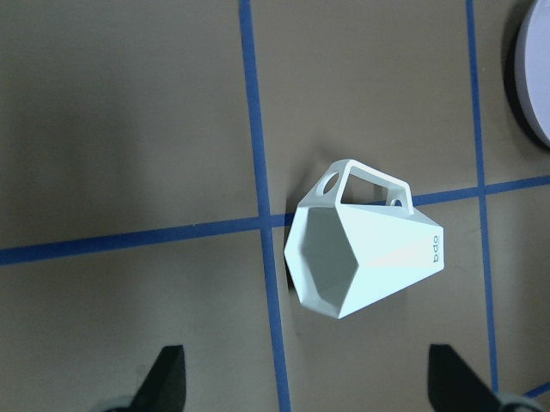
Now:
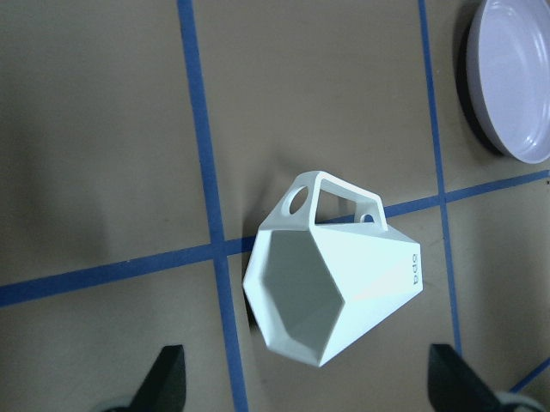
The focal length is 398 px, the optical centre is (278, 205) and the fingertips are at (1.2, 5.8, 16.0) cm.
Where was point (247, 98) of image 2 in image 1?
[295, 96]
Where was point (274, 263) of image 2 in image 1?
[310, 236]
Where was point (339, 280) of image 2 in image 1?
[356, 248]
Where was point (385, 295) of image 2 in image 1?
[402, 267]
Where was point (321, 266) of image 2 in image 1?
[343, 237]
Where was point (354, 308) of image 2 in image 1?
[369, 273]
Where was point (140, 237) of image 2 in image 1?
[203, 207]
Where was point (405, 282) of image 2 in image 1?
[425, 260]
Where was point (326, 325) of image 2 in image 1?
[345, 285]
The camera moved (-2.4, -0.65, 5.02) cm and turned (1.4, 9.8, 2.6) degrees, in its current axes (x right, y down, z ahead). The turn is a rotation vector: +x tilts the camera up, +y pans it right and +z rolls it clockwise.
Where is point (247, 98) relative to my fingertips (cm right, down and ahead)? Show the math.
Match in image 1: (295, 96)
Lens distortion: small
Corrected for the turn = (295, 96) rotated by (-1.4, -9.8, -2.6) degrees = (222, 106)
Parallax in x = 222 - 247 = -25 px
Pixels from centre = 222 - 278 = -56 px
Depth = (focal length * move right - pixels from centre * move ahead) / parallax = (398 * (-2.4) - (-56) * 5.02) / (-25) = (-955.2 - (-281.12)) / (-25) = -674.08 / (-25) = 27.0 cm
Right of the camera = (x - centre x) * depth / focal length = (247 - 278) * 27.0 / 398 = -2.1 cm
Down from the camera = (y - centre y) * depth / focal length = (98 - 205) * 27.0 / 398 = -7.3 cm
From the fingertips = (right, down, depth) - fingertips = (-2.1, -7.3, 27.0) - (1.2, 5.8, 16.0) = (-3.3, -13.1, 11.0) cm
Would closing now pinch that exact spot? no
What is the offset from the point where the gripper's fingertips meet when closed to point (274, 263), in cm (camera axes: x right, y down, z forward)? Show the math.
Match in image 1: (310, 236)
Lens distortion: small
Corrected for the turn = (310, 236) rotated by (-1.4, -9.8, -2.6) degrees = (243, 246)
Parallax in x = 243 - 274 = -31 px
Pixels from centre = 243 - 278 = -35 px
Depth = (focal length * move right - pixels from centre * move ahead) / parallax = (398 * (-2.4) - (-35) * 5.02) / (-31) = (-955.2 - (-175.7)) / (-31) = -779.5 / (-31) = 25.1 cm
Right of the camera = (x - centre x) * depth / focal length = (274 - 278) * 25.1 / 398 = -0.3 cm
Down from the camera = (y - centre y) * depth / focal length = (263 - 205) * 25.1 / 398 = 3.7 cm
From the fingertips = (right, down, depth) - fingertips = (-0.3, 3.7, 25.1) - (1.2, 5.8, 16.0) = (-1.5, -2.1, 9.1) cm
Would closing now pinch that exact spot? no
